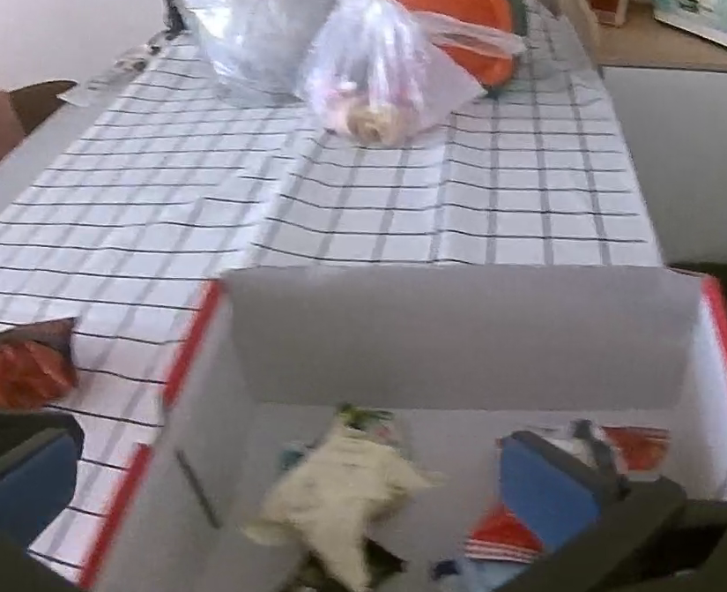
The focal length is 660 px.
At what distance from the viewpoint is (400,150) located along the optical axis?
0.673m

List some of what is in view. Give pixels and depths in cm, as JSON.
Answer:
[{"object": "pale cream packet", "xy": [340, 494], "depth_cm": 28.7}, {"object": "open red-and-white cardboard box", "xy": [464, 336], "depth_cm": 36.6}]

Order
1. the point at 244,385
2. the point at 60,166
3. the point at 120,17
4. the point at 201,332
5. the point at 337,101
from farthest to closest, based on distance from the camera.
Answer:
the point at 120,17 → the point at 60,166 → the point at 337,101 → the point at 244,385 → the point at 201,332

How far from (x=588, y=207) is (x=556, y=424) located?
24.8 cm

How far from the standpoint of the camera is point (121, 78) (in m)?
0.964

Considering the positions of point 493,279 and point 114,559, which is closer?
point 114,559

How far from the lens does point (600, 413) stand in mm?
385

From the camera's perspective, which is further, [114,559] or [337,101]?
[337,101]

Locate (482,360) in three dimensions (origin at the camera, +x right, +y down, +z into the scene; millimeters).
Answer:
(69, 37, 375)

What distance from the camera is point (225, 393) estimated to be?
371mm

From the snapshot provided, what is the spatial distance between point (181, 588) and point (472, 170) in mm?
462

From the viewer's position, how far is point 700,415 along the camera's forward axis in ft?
1.036

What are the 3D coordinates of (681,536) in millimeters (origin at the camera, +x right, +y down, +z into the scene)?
(44, 32, 78)

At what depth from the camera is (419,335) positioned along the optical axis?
0.371m

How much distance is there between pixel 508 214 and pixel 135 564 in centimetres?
42.3

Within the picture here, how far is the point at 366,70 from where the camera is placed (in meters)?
0.647

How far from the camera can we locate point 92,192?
0.683 m

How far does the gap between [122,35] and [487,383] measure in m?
1.104
